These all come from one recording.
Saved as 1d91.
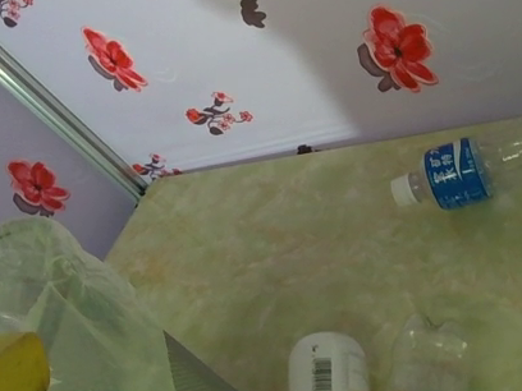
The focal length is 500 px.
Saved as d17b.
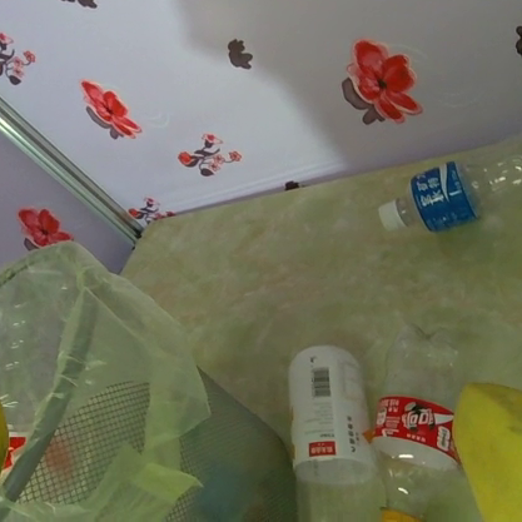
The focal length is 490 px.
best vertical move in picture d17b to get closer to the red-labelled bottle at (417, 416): down
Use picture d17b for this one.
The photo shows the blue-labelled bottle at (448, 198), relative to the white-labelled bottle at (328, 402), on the right.
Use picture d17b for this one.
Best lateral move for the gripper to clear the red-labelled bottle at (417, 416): left.
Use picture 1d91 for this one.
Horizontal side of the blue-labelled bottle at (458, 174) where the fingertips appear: left
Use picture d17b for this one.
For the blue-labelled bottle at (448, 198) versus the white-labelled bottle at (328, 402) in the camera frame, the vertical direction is up.
